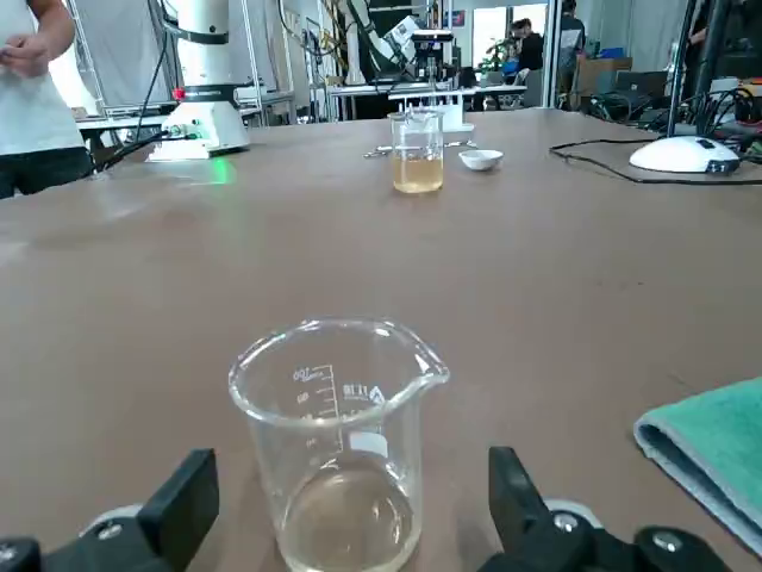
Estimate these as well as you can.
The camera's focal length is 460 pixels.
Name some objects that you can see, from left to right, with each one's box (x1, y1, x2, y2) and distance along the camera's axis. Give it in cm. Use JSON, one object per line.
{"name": "clear glass beaker", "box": [229, 318, 449, 572], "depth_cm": 17.2}
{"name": "clear glass beaker", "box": [389, 107, 444, 193], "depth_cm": 59.6}
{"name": "small white bowl", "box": [458, 149, 504, 172], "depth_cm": 71.1}
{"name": "white dome-shaped device", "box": [630, 136, 741, 174], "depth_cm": 64.7}
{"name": "green cloth", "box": [635, 378, 762, 555], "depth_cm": 18.1}

